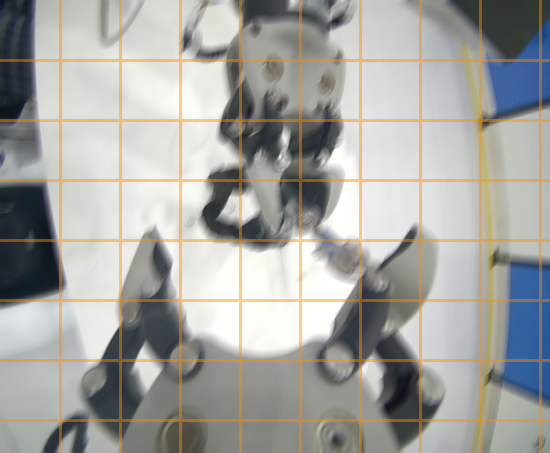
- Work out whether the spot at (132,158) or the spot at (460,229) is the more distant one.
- the spot at (460,229)
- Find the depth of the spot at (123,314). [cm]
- approximately 7.8 cm
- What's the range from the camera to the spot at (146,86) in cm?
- approximately 34.7 cm
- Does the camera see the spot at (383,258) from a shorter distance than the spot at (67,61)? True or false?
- false
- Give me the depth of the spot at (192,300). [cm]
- approximately 38.7 cm
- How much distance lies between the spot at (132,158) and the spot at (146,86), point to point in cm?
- approximately 13.1 cm
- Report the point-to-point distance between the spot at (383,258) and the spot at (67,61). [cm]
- approximately 167.6 cm
